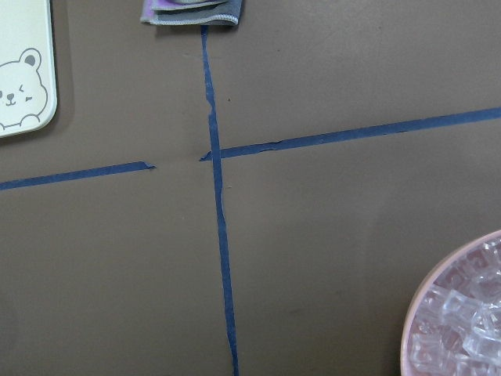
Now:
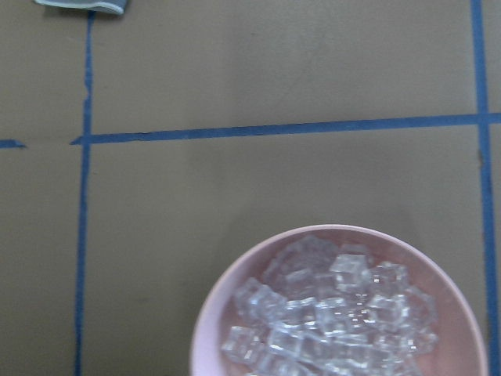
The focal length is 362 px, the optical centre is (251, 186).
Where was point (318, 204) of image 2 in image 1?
[478, 196]
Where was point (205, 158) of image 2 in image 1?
[344, 161]
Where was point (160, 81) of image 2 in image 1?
[286, 87]
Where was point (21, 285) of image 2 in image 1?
[168, 305]
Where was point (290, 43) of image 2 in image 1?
[424, 29]
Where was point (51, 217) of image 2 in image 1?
[190, 235]
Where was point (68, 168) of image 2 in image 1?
[201, 185]
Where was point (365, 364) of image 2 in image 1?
out of view
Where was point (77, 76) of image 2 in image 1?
[198, 92]
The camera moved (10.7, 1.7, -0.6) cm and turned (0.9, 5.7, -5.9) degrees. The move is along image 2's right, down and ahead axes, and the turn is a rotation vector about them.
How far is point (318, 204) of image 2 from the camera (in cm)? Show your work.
Same point in image 1: (478, 196)
Lens distortion: small
With the camera's turn undone = (478, 196) rotated by (-0.9, -5.7, 5.9) degrees = (429, 221)
Shift in x = 429 − 318 = 111 px
Pixels from centre = 429 − 251 = 178 px
Depth = (focal length × move right − pixels from centre × move ahead) ÷ shift = (362 × 10.7 − 178 × (-0.6)) ÷ 111 = (3873.4 − (-106.8)) ÷ 111 = 3980.2 ÷ 111 = 35.9 cm
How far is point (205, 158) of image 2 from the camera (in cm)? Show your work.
Same point in image 1: (344, 161)
Lens distortion: small
With the camera's turn undone = (344, 161) rotated by (-0.9, -5.7, 5.9) degrees = (308, 175)
Shift in x = 308 − 205 = 103 px
Pixels from centre = 308 − 251 = 57 px
Depth = (focal length × move right − pixels from centre × move ahead) ÷ shift = (362 × 10.7 − 57 × (-0.6)) ÷ 103 = (3873.4 − (-34.2)) ÷ 103 = 3907.6 ÷ 103 = 37.9 cm
